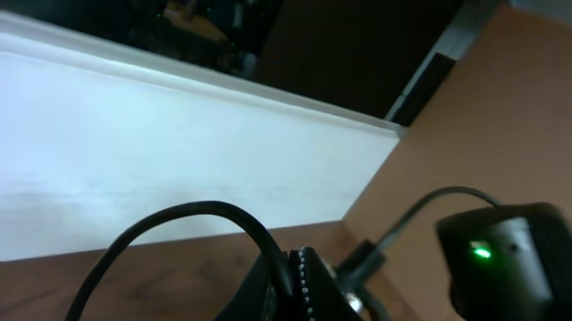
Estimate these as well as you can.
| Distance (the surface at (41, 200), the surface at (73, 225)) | 7 centimeters |
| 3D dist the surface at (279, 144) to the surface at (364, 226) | 51 centimeters |
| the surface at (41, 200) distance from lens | 43 centimeters |
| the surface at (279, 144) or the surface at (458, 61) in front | the surface at (279, 144) |
